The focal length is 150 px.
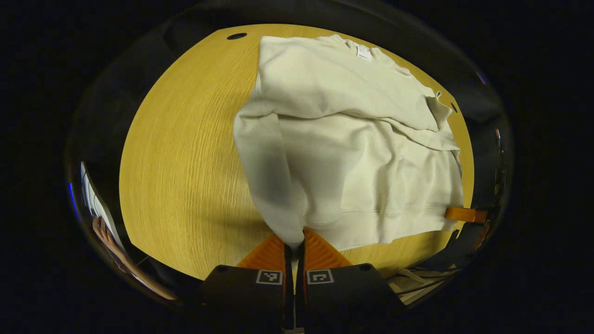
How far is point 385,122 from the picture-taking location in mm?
160

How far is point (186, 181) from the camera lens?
0.133 metres

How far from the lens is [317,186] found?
14.2 centimetres

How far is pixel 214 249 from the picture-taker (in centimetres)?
13.6

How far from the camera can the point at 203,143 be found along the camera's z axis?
0.448 feet

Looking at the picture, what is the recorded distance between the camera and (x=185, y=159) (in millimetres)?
133

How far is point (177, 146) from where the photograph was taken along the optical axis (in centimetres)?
13.1

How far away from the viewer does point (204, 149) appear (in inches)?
5.38

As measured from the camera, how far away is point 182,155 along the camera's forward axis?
0.132 meters
